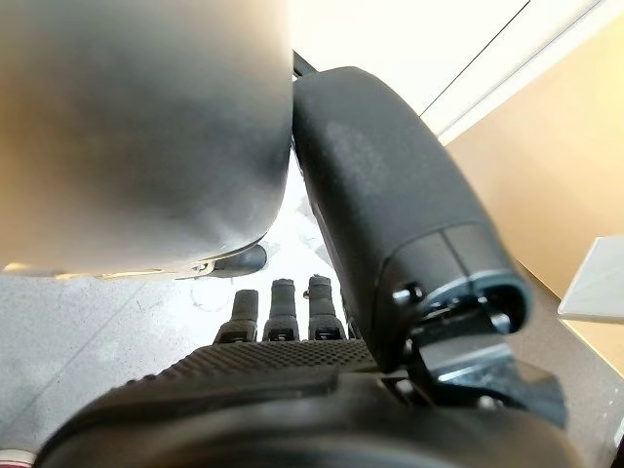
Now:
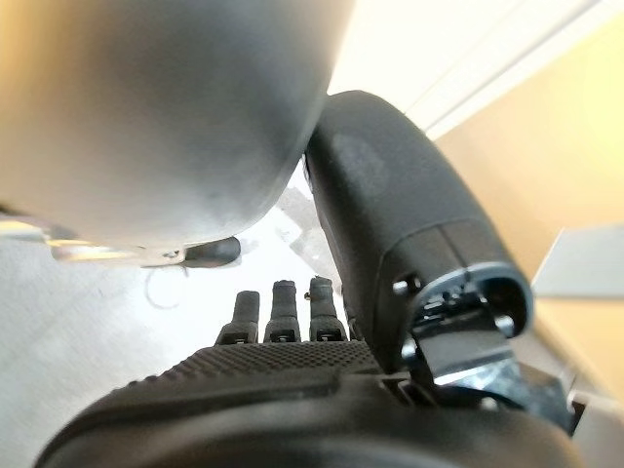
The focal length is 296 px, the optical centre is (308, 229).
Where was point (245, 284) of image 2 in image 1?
hidden
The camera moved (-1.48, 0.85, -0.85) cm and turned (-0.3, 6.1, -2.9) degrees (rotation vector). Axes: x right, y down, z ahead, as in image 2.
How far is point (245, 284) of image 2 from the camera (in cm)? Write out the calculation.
In image 1: hidden, so can't triangulate
Depth by eye ≈ 68.9 cm
